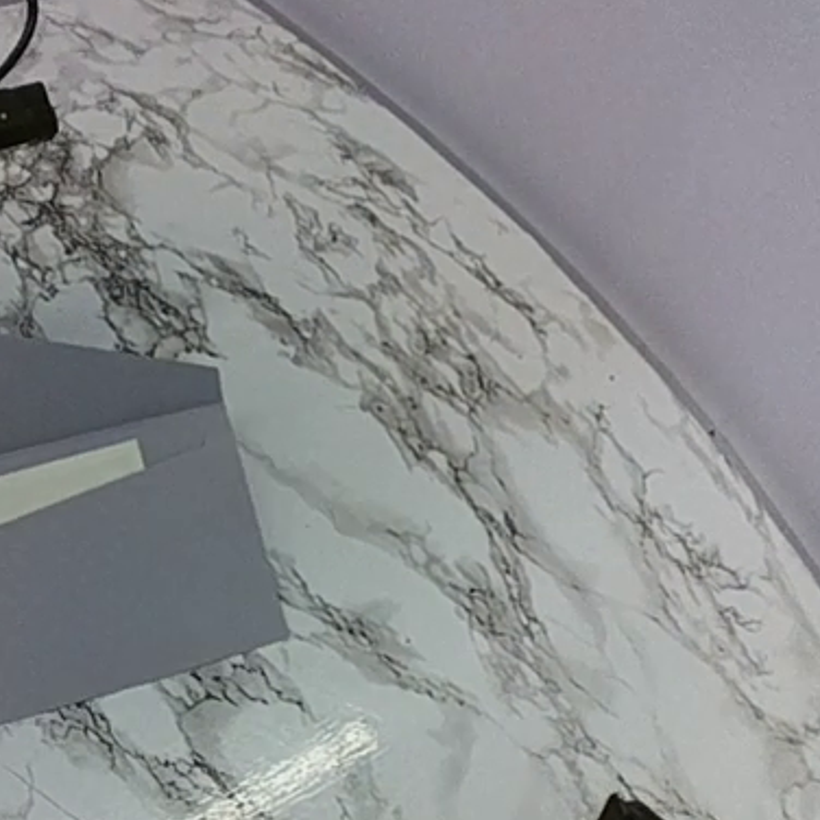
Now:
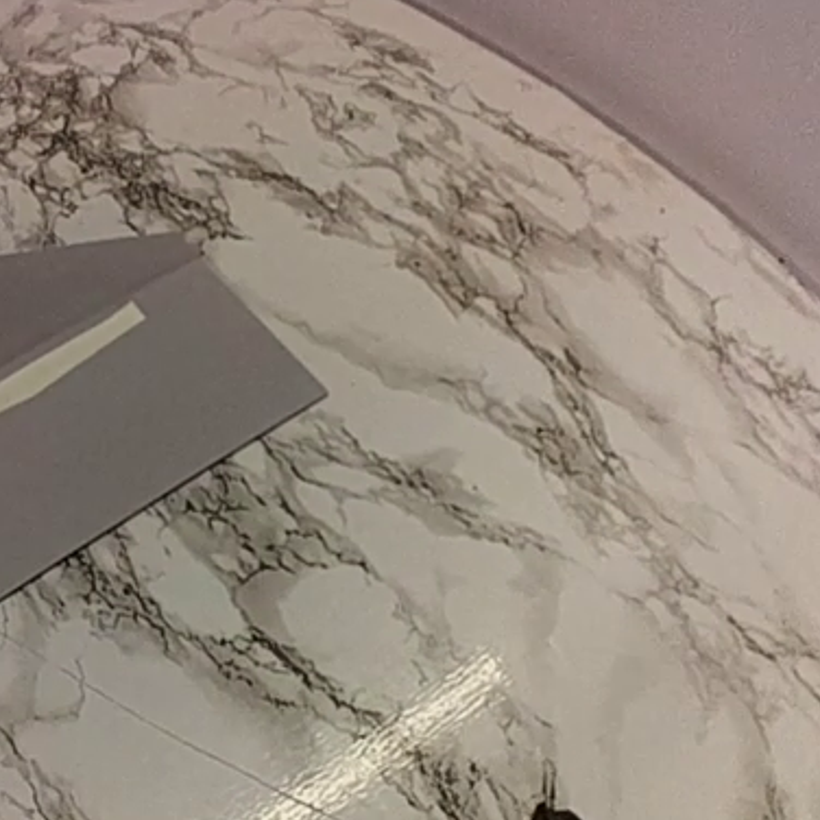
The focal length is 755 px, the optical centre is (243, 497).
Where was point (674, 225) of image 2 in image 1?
[620, 394]
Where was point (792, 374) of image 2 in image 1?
[706, 551]
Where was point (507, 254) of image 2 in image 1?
[464, 408]
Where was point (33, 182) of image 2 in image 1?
[16, 253]
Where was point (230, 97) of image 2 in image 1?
[219, 195]
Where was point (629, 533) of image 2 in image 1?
[540, 694]
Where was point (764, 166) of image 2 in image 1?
[713, 346]
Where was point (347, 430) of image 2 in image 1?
[298, 572]
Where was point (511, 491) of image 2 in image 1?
[440, 647]
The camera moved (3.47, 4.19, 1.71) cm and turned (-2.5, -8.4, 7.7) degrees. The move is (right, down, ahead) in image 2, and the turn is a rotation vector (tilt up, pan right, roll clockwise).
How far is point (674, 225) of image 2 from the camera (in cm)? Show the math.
In image 1: (620, 394)
Lens distortion: too large to triangulate
Depth ≈ 38.8 cm
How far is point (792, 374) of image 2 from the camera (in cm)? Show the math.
In image 1: (706, 551)
Lens distortion: too large to triangulate
Depth ≈ 33.3 cm
